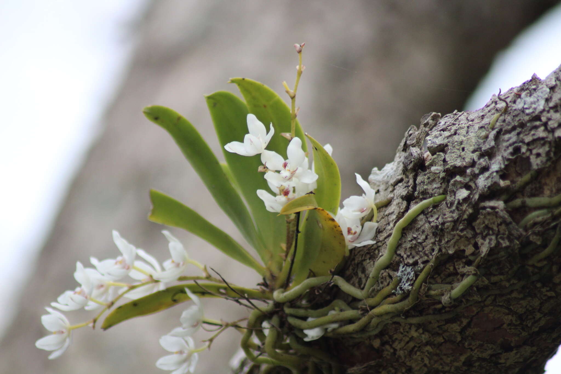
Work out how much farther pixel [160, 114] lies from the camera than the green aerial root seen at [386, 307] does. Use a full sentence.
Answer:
Compared with the green aerial root seen at [386, 307], pixel [160, 114] is farther from the lens by 3.1 cm.
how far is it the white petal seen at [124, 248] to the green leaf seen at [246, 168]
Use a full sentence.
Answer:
The straight-line distance between the white petal seen at [124, 248] and the green leaf seen at [246, 168] is 6.4 cm.
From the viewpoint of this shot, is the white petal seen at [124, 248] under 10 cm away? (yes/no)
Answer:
No
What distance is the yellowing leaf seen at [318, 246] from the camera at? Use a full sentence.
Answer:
From the lens, the yellowing leaf seen at [318, 246] is about 18.2 cm away.
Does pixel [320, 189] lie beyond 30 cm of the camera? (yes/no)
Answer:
No
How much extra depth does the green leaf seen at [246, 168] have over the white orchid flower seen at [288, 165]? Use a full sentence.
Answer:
Seen from the camera, the green leaf seen at [246, 168] lies further off than the white orchid flower seen at [288, 165] by about 3.7 cm.
